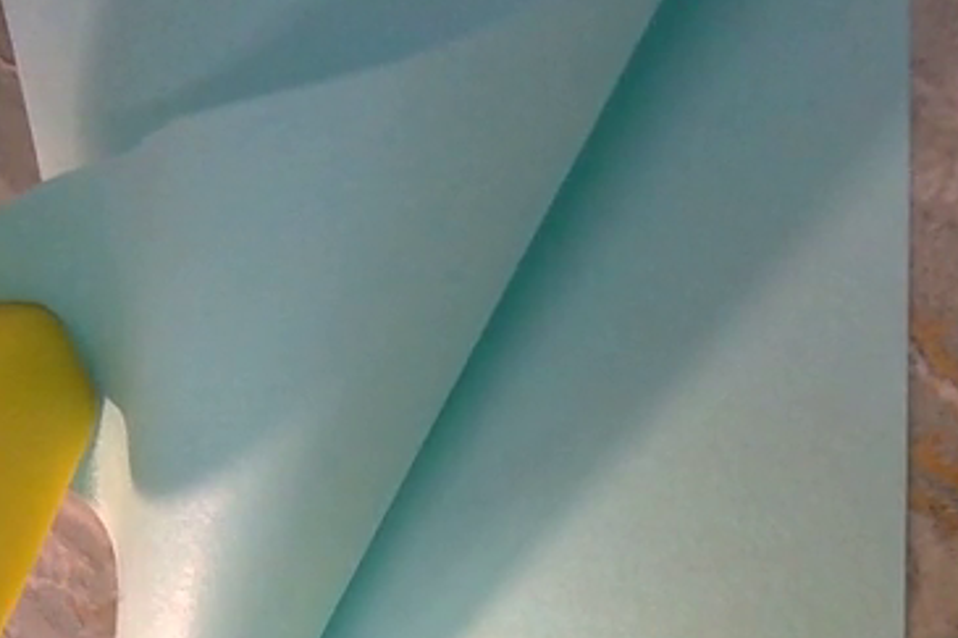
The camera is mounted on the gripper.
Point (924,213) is zero inches above the counter.
